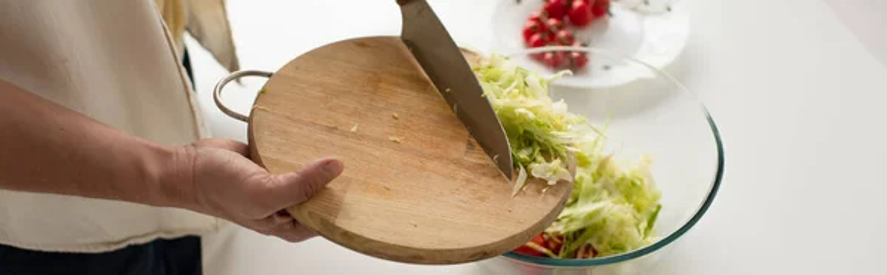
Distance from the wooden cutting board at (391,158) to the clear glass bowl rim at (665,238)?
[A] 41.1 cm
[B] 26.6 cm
[B]
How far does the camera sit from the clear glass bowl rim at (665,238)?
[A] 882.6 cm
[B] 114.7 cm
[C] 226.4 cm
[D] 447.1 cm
[B]
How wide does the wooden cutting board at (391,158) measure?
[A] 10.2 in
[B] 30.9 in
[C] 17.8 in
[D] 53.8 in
[A]
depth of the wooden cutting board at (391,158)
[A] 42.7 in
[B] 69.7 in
[A]
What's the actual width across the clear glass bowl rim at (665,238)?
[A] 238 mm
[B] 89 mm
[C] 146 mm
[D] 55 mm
[A]
